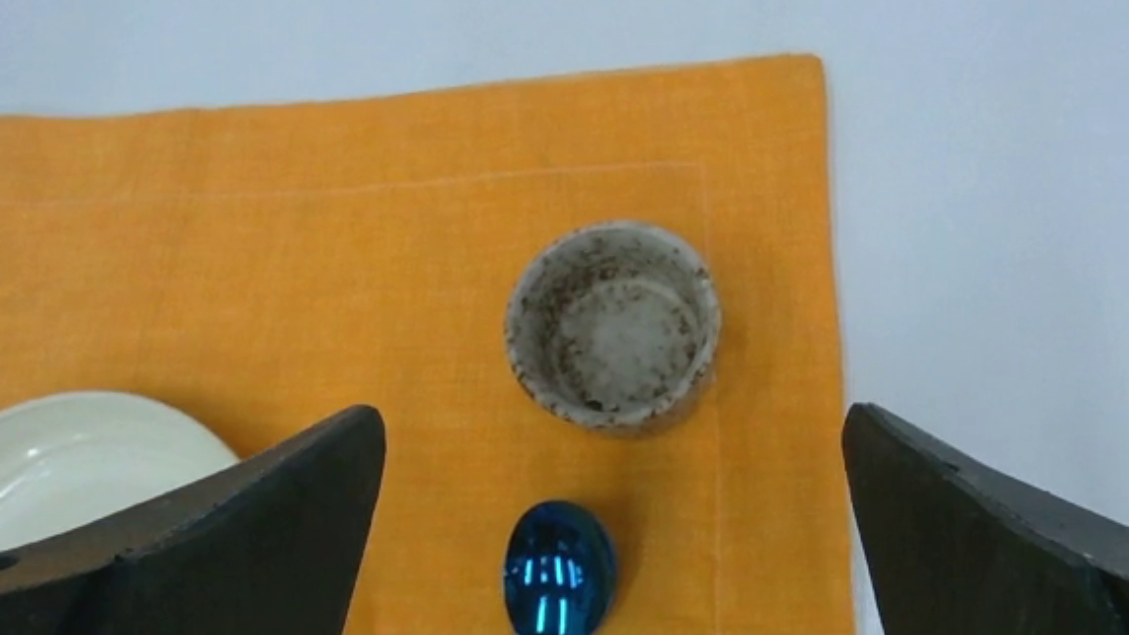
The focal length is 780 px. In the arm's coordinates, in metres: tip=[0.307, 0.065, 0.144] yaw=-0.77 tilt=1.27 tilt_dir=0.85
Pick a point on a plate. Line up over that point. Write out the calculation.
Plate: pixel (85, 456)
Where the gripper would land: (675, 521)
Offset right in the image ≈ -0.227 m
Offset up in the image ≈ 0.026 m
Image right, in the arm's axes = (cos(yaw), sin(yaw)) = (cos(-0.77), sin(-0.77)) = (0.718, -0.696)
Image up, in the arm's axes = (-sin(yaw), cos(yaw)) = (0.696, 0.718)
Move = offset right * image right + offset up * image up = -0.227 * (0.718, -0.696) + 0.026 * (0.696, 0.718) = (-0.145, 0.177) m
Target = tip + move = (0.307, 0.065) + (-0.145, 0.177) = (0.162, 0.242) m
Distance to move = sqrt((-0.145)^2 + 0.177^2) = 0.229 m
Lined up already (within 0.02 m)? 0.229 >= 0.02, so no
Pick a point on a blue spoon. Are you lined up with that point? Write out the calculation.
Blue spoon: pixel (559, 559)
Where the gripper would land: (675, 521)
Offset right in the image ≈ -0.034 m
Offset up in the image ≈ -0.015 m
Image right, in the arm's axes = (cos(yaw), sin(yaw)) = (cos(-0.77), sin(-0.77)) = (0.718, -0.696)
Image up, in the arm's axes = (-sin(yaw), cos(yaw)) = (0.696, 0.718)
Move = offset right * image right + offset up * image up = -0.034 * (0.718, -0.696) + (-0.015) * (0.696, 0.718) = (-0.035, 0.013) m
Target = tip + move = (0.307, 0.065) + (-0.035, 0.013) = (0.272, 0.078) m
Distance to move = sqrt((-0.035)^2 + 0.013^2) = 0.037 m
Lined up (within 0.02 m)? 0.037 >= 0.02, so no
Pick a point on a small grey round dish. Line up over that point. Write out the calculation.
Small grey round dish: pixel (612, 322)
Where the gripper would land: (675, 521)
Offset right in the image ≈ -0.022 m
Offset up in the image ≈ 0.072 m
Image right, in the arm's axes = (cos(yaw), sin(yaw)) = (cos(-0.77), sin(-0.77)) = (0.718, -0.696)
Image up, in the arm's axes = (-sin(yaw), cos(yaw)) = (0.696, 0.718)
Move = offset right * image right + offset up * image up = -0.022 * (0.718, -0.696) + 0.072 * (0.696, 0.718) = (0.034, 0.067) m
Target = tip + move = (0.307, 0.065) + (0.034, 0.067) = (0.341, 0.132) m
Distance to move = sqrt(0.034^2 + 0.067^2) = 0.075 m
Lined up already (within 0.02 m)? 0.075 >= 0.02, so no
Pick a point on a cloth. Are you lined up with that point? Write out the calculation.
Cloth: pixel (261, 269)
Where the gripper would land: (675, 521)
Offset right in the image ≈ -0.173 m
Offset up in the image ≈ 0.107 m
Image right, in the arm's axes = (cos(yaw), sin(yaw)) = (cos(-0.77), sin(-0.77)) = (0.718, -0.696)
Image up, in the arm's axes = (-sin(yaw), cos(yaw)) = (0.696, 0.718)
Move = offset right * image right + offset up * image up = -0.173 * (0.718, -0.696) + 0.107 * (0.696, 0.718) = (-0.050, 0.197) m
Target = tip + move = (0.307, 0.065) + (-0.050, 0.197) = (0.257, 0.262) m
Distance to move = sqrt((-0.050)^2 + 0.197^2) = 0.203 m
Lined up (within 0.02 m)? 0.203 >= 0.02, so no
